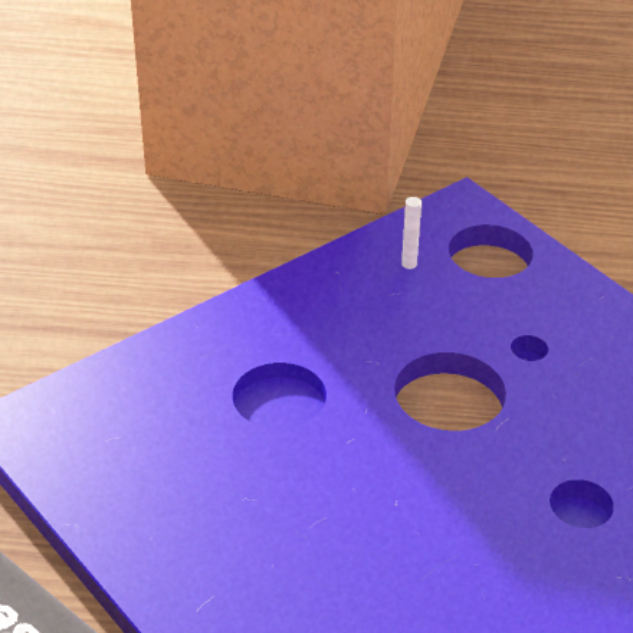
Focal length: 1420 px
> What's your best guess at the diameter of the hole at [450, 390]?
33 mm
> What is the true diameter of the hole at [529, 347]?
12 mm
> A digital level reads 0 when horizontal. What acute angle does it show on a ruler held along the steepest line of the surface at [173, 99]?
90 deg
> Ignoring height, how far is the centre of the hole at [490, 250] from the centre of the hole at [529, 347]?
48 mm
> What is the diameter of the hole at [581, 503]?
18 mm
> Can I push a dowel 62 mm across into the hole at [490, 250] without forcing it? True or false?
false
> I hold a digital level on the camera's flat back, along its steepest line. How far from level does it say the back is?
48 deg
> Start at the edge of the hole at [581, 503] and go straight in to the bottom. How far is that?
7 mm
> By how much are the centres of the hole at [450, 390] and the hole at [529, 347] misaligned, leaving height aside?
32 mm
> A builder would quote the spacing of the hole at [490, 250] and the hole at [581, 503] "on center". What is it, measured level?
112 mm
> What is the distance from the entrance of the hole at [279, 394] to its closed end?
6 mm
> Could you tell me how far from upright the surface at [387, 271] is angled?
90 deg
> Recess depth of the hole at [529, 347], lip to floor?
7 mm
